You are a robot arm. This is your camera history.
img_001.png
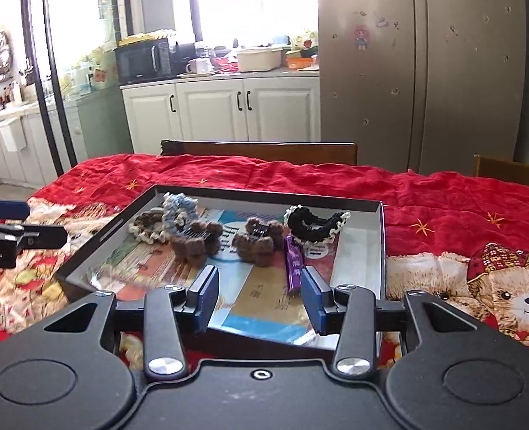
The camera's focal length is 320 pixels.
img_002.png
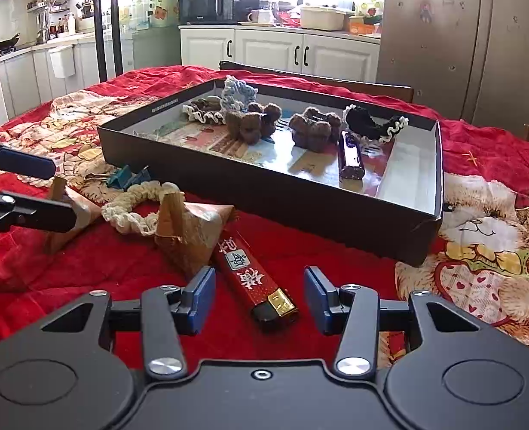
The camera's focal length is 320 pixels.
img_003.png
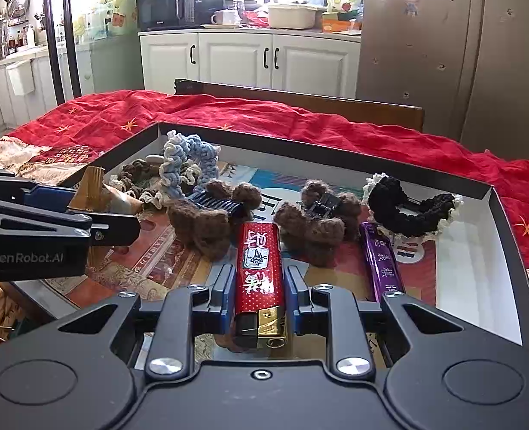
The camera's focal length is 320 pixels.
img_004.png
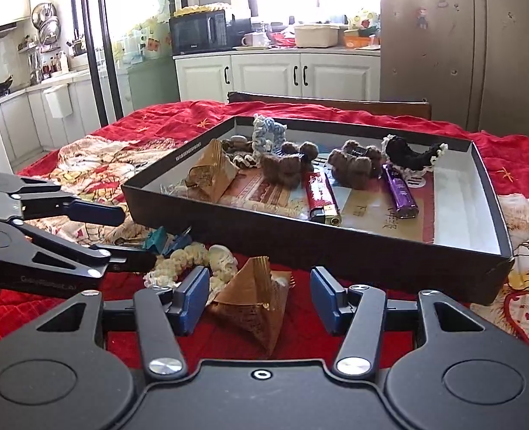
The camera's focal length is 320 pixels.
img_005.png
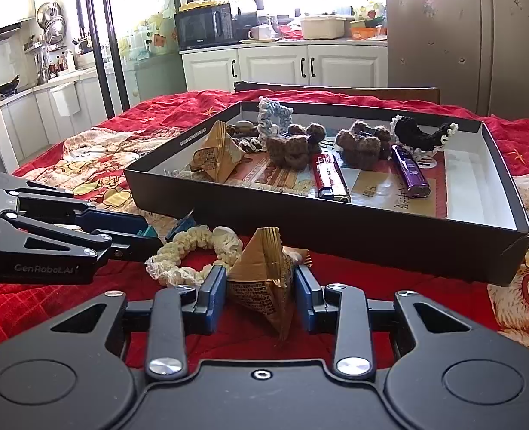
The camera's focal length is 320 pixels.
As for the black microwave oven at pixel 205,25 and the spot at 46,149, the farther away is the spot at 46,149.
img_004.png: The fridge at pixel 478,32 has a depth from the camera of 87 cm.
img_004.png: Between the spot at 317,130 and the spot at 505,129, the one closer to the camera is the spot at 317,130.
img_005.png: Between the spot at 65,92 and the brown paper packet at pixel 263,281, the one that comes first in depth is the brown paper packet at pixel 263,281.
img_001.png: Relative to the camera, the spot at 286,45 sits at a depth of 172 cm.
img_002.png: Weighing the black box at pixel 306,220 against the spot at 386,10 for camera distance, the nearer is the black box at pixel 306,220.
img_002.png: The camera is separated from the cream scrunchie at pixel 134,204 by 24 cm.
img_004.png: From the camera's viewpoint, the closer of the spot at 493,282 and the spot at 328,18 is the spot at 493,282.
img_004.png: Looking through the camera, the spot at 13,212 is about 17 cm away.
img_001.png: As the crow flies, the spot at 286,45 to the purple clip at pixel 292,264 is 176 cm.
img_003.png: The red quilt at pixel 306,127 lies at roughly 37 cm from the camera.
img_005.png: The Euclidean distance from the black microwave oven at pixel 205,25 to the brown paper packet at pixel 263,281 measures 205 cm.
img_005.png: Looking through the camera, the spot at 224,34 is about 172 cm away.
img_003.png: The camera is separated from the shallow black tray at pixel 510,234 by 17 cm.
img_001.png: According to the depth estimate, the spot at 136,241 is 39 cm from the camera.
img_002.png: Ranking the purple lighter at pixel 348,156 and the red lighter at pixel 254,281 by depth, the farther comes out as the purple lighter.
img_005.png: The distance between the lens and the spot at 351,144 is 29 cm.
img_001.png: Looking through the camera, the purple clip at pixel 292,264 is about 31 cm away.
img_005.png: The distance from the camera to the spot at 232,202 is 22 cm.
